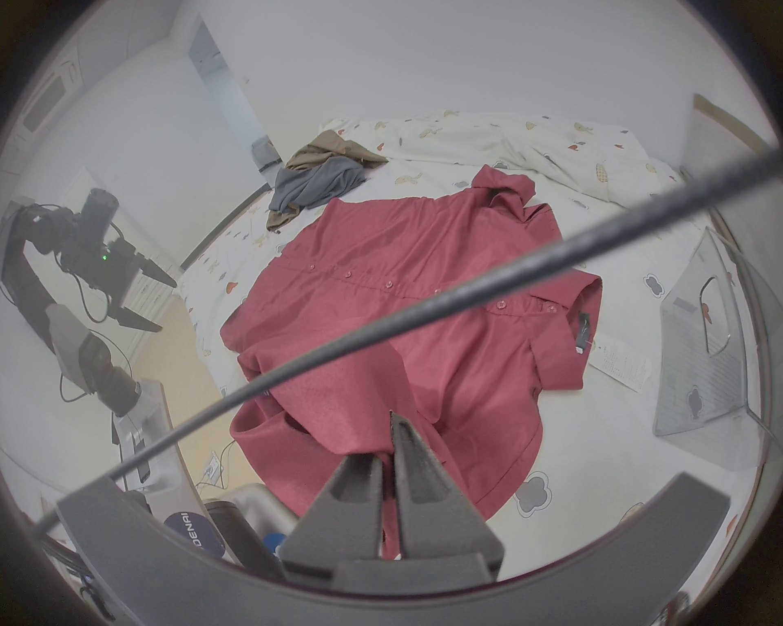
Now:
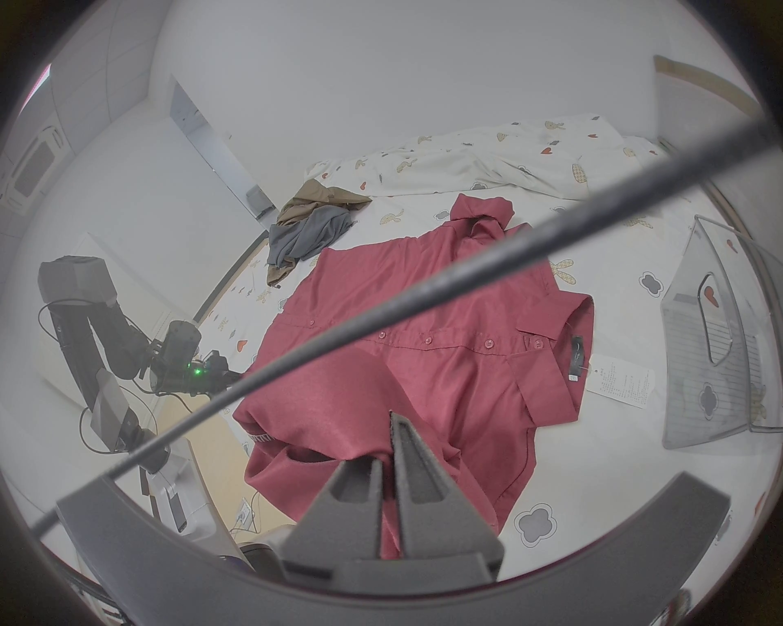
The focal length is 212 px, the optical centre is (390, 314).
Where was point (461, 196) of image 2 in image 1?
[486, 167]
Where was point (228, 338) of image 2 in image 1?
[218, 280]
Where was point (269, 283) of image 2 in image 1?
[269, 227]
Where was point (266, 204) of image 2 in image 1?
[271, 157]
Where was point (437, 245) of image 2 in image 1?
[455, 208]
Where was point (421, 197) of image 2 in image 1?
[440, 165]
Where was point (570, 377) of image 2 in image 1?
[576, 348]
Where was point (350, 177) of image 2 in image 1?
[368, 136]
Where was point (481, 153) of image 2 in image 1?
[510, 134]
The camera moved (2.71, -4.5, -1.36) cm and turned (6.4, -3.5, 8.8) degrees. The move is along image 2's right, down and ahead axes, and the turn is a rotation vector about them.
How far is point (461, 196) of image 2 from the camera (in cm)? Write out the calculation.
Same point in image 1: (486, 167)
Lens distortion: too large to triangulate
Depth by eye ≈ 39.8 cm
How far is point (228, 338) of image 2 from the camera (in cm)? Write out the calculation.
Same point in image 1: (218, 280)
Lens distortion: too large to triangulate
Depth by eye ≈ 64.4 cm
